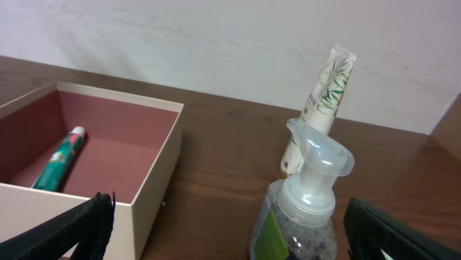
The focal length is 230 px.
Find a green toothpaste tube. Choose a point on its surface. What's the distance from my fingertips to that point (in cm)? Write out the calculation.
Where the fingertips would meet: pixel (227, 215), depth ≈ 9.5 cm
Green toothpaste tube: pixel (48, 181), depth ≈ 27.5 cm
Forward = object depth - fingertip depth = 27.5 - 9.5 = 18.0 cm
Right of the fingertips ≈ -21.3 cm
Down from the fingertips ≈ 2.8 cm
Distance = √(forward² + right² + down²) = √(18.0² + (-21.3)² + 2.8²) = 28.0 cm
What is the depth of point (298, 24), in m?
0.521
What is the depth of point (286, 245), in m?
0.160
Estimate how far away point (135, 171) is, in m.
0.335
